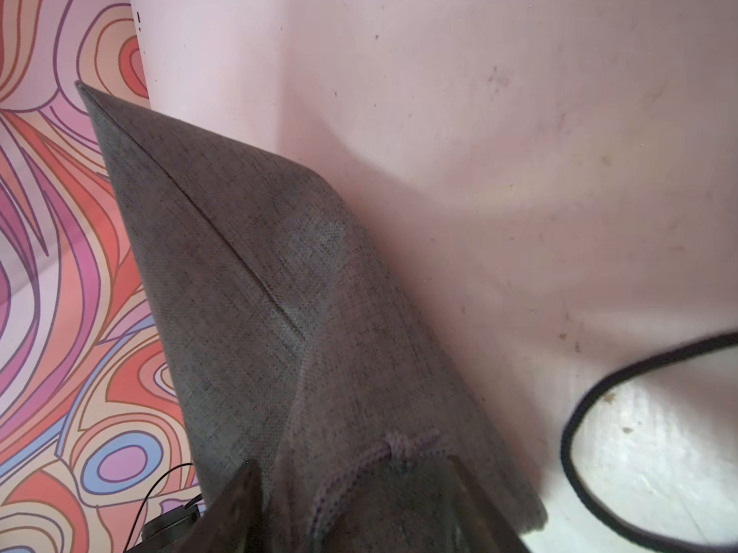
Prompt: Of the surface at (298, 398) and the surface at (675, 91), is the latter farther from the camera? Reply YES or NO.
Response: NO.

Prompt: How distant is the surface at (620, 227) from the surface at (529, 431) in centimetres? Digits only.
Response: 7.7

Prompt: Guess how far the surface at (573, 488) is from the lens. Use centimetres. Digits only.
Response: 12.5

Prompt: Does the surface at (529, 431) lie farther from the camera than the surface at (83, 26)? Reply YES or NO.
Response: NO.

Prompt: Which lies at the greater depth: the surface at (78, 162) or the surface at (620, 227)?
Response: surface at (78, 162)

